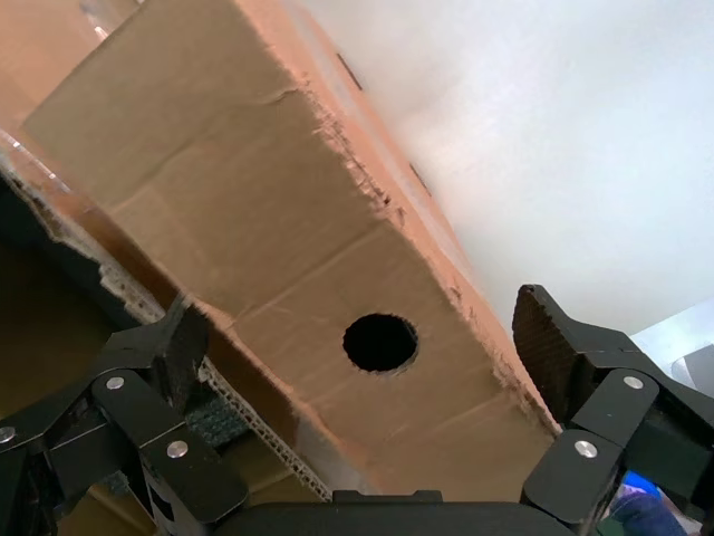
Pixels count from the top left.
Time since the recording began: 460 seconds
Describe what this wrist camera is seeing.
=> A black two-fingered gripper is open over a piece of brown cardboard that runs diagonally across the view and has a round, dark hole in it. More cardboard with exposed corrugated edges is at the lower left, and a plain white area fills the upper right.
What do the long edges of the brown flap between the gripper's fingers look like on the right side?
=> The right edge is rough and torn-looking, with ragged bits of cardboard along it.
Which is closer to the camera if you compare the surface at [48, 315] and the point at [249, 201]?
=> The point at [249, 201].
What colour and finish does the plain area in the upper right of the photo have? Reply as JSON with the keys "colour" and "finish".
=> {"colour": "white", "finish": "smooth"}
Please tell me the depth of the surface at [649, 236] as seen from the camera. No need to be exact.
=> Its depth is about 41 centimeters.
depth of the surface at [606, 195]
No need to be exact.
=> 38 centimeters.
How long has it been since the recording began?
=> It has been 460 seconds since the recording began.
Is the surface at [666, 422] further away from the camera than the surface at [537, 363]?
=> No.
